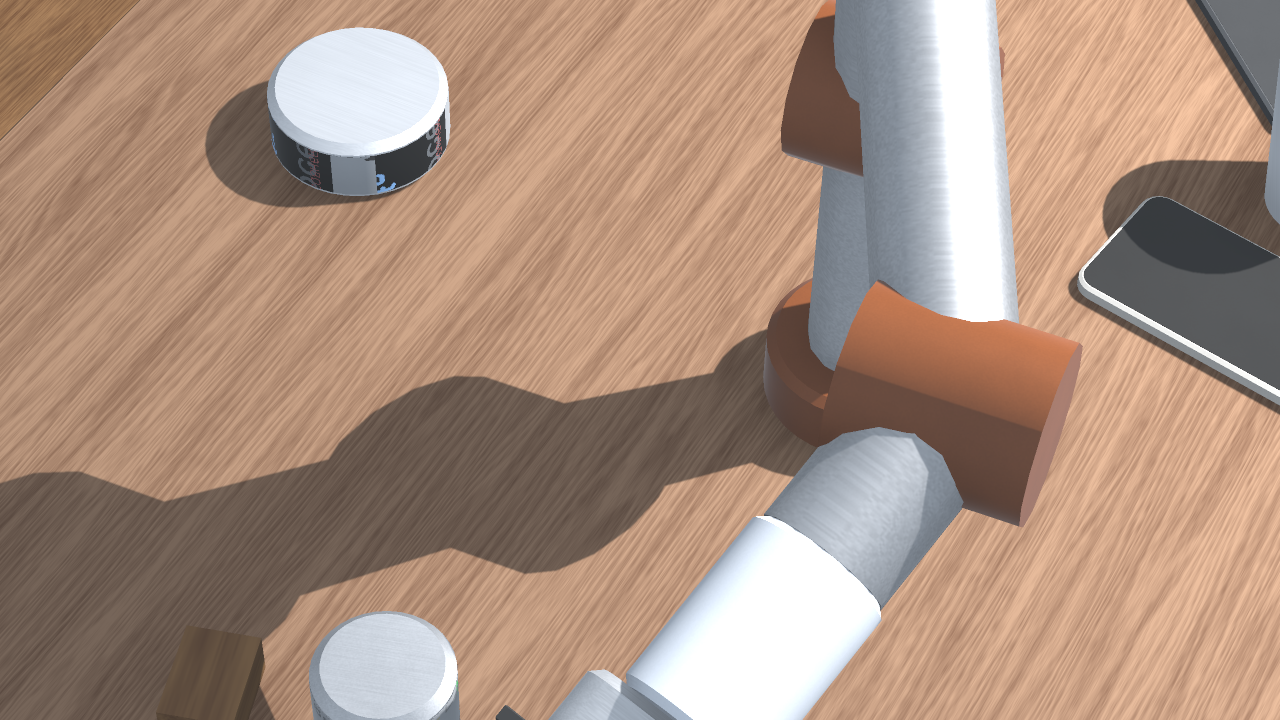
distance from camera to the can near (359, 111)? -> About 1.36m
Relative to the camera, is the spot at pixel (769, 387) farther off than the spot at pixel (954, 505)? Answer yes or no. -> Yes
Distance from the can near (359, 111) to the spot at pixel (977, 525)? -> About 0.35m
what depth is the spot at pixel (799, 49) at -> About 1.44m
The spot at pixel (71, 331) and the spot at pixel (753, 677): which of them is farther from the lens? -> The spot at pixel (71, 331)
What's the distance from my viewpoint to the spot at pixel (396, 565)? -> About 1.24m
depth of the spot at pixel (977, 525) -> About 1.26m
